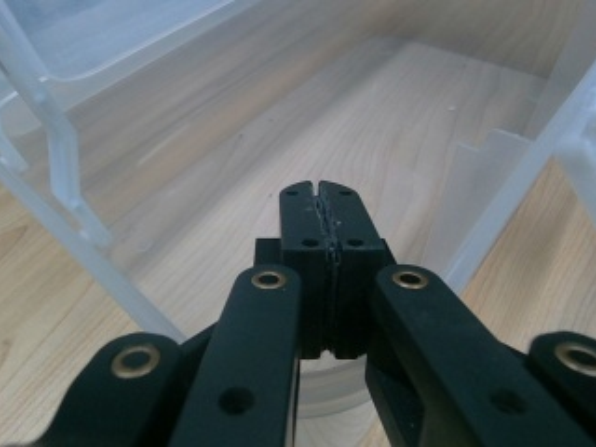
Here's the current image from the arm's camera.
sensor-to-point at (483, 416) distance	0.048 metres
the point at (304, 213) distance from lens	0.101 metres
Distance (the point at (483, 416), the point at (321, 105))	0.272 metres
true distance the point at (108, 302) to the point at (267, 179)	0.114 metres
the point at (321, 105) range from camera	0.297 metres
closer: the point at (369, 27) or the point at (466, 90)	the point at (466, 90)
